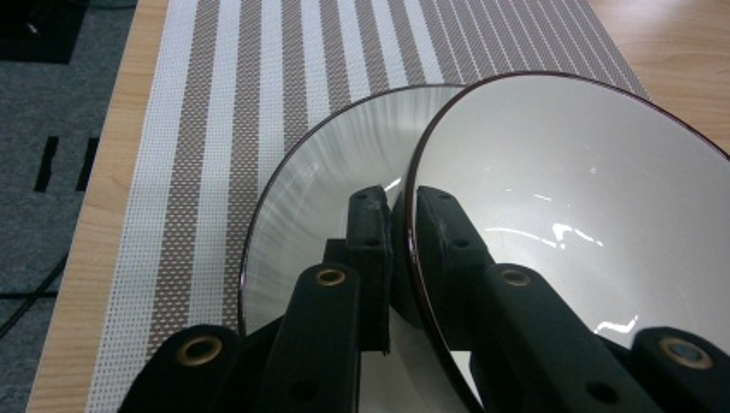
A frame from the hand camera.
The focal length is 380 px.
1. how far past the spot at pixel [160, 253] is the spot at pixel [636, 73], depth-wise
Estimated 12.6 cm.
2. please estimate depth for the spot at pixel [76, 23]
The depth is 98.9 cm.
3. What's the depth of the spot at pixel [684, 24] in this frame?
Close to 31.6 cm.
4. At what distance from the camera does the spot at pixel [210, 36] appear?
19.6 cm.
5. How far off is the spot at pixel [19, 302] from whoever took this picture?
Estimated at 66.9 cm.
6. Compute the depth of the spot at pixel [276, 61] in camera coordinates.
Looks like 19.6 cm.
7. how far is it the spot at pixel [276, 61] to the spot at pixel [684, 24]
Just about 34.9 cm.
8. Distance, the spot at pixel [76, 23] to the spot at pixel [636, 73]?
I'd say 126.9 cm.
